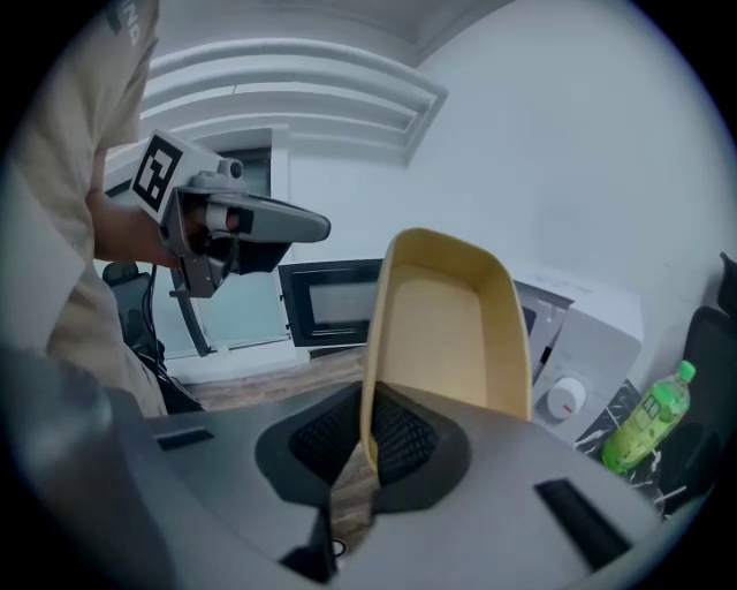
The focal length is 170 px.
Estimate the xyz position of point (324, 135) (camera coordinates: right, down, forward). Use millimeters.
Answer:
(-318, -1125, 966)

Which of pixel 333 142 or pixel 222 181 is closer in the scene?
pixel 222 181

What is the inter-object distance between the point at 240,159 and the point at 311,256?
3.224ft

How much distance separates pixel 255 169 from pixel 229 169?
1504 mm

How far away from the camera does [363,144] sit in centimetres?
108.3

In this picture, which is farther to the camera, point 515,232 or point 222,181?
point 515,232

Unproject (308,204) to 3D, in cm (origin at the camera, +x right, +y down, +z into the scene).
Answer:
(-41.5, -60.6, 107.7)

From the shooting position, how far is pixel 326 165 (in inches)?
41.02

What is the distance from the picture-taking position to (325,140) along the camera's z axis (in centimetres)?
98.0

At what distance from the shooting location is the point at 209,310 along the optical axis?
1.20m

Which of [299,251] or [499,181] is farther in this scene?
[299,251]

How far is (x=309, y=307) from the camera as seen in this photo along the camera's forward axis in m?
0.44

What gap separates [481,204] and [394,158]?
84.8 centimetres

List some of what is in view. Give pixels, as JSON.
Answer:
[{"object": "microwave", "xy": [576, 335]}, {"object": "container", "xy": [443, 335]}]

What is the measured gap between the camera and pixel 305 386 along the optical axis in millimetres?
1113

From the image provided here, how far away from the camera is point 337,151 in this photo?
103.9cm

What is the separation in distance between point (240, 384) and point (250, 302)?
0.68 metres

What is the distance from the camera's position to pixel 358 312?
0.46 m
